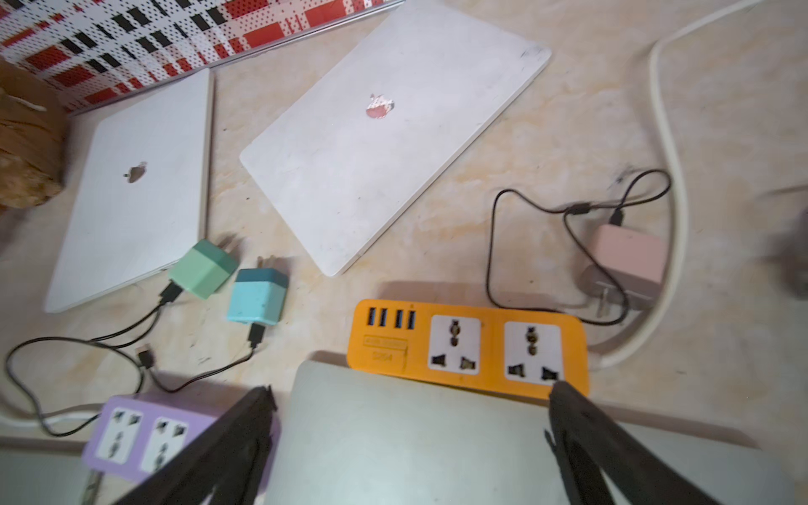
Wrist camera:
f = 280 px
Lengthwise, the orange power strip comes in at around 15.7 cm.
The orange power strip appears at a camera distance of 18.3 cm.
